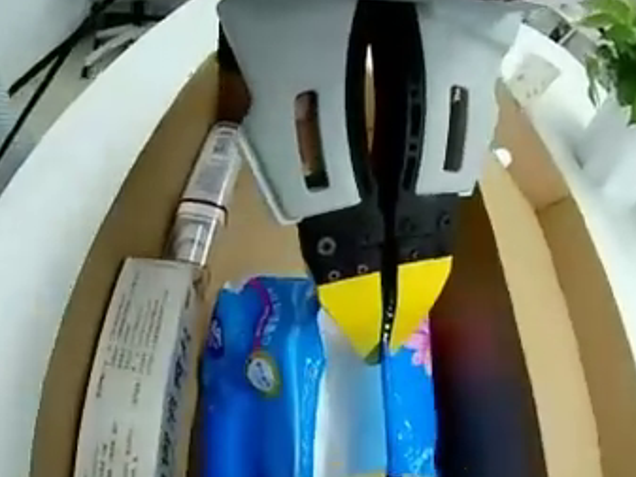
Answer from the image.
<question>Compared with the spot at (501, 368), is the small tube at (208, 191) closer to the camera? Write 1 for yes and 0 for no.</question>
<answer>0</answer>
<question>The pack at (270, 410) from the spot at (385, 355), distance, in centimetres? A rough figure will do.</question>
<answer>approx 5 cm</answer>
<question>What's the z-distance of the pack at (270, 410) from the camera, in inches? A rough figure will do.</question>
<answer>I'd estimate 5 in.</answer>
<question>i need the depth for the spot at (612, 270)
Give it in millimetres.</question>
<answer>Roughly 344 mm.</answer>
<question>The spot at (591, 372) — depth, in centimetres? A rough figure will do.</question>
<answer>22 cm or so.</answer>
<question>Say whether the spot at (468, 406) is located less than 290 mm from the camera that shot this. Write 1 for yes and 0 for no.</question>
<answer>1</answer>
